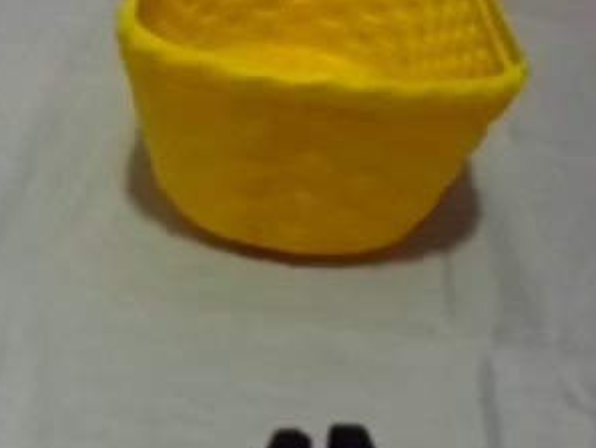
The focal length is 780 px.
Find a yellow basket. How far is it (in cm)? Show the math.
Position in the image: (310, 135)
Edge pixels: (133, 93), (514, 93)
Size in the image = 514 - 133 = 381 px
Actual size ~ 15.9 cm
Distance from the camera = focal length * actual size / size in the image = 780 * 15.9 / 381 = 32.6 cm
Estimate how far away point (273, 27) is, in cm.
47.5
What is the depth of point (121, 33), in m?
0.291
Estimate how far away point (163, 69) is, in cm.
28.5
